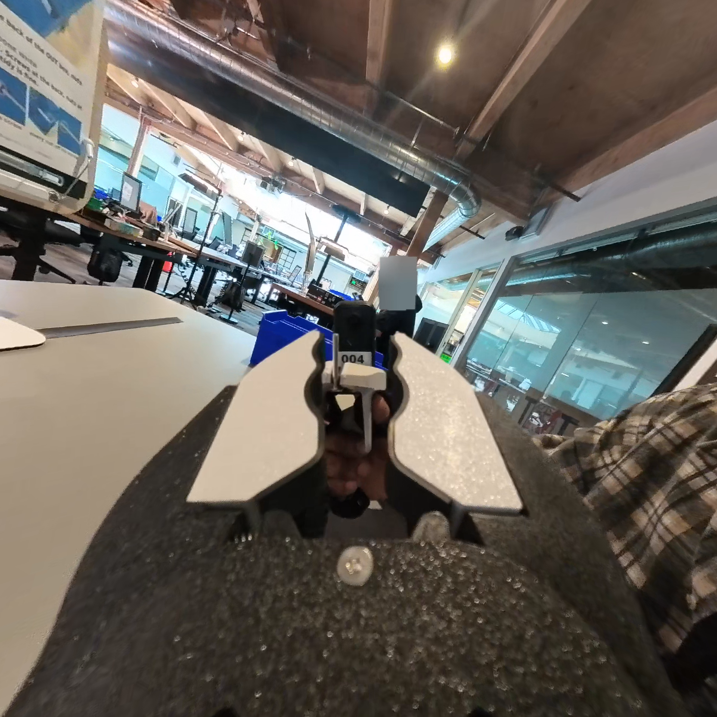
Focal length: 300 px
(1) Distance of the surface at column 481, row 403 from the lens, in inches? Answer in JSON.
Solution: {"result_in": 4}
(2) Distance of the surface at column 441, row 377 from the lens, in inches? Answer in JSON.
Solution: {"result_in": 4}
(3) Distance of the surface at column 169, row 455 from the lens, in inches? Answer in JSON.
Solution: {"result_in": 3}
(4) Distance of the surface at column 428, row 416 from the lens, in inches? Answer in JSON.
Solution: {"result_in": 3}
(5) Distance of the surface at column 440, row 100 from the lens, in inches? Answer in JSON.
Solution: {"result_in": 129}
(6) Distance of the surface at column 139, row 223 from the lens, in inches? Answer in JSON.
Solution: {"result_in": 107}
